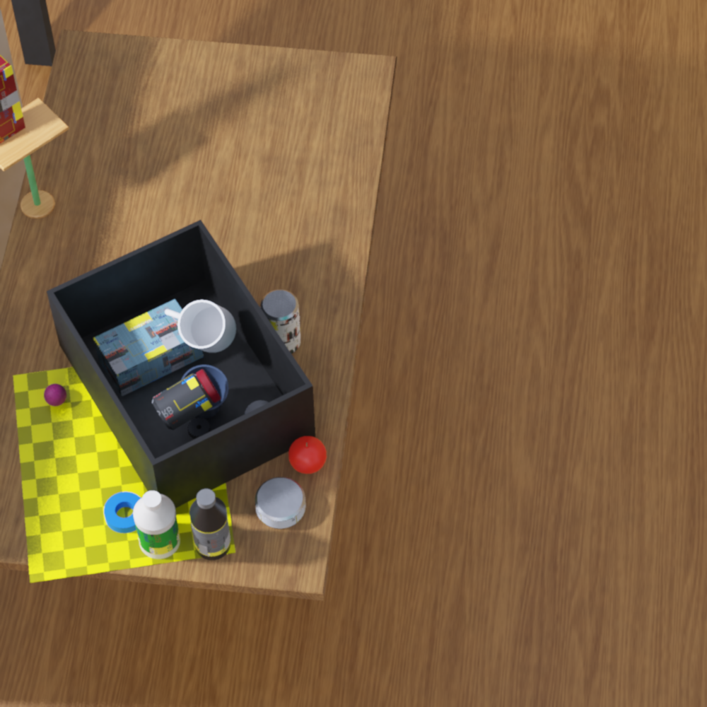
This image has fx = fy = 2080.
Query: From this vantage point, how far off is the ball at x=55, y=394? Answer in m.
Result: The camera is 3.62 m from the ball at x=55, y=394.
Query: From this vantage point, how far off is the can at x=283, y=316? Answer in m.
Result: The camera is 3.60 m from the can at x=283, y=316.
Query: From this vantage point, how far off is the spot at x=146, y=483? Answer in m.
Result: The camera is 3.53 m from the spot at x=146, y=483.
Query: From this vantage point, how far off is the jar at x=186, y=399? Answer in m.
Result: The camera is 3.48 m from the jar at x=186, y=399.
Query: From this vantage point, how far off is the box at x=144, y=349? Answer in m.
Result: The camera is 3.62 m from the box at x=144, y=349.
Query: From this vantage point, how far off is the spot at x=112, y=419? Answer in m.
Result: The camera is 3.55 m from the spot at x=112, y=419.
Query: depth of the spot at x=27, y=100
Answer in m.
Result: It's roughly 4.80 m from the lens.
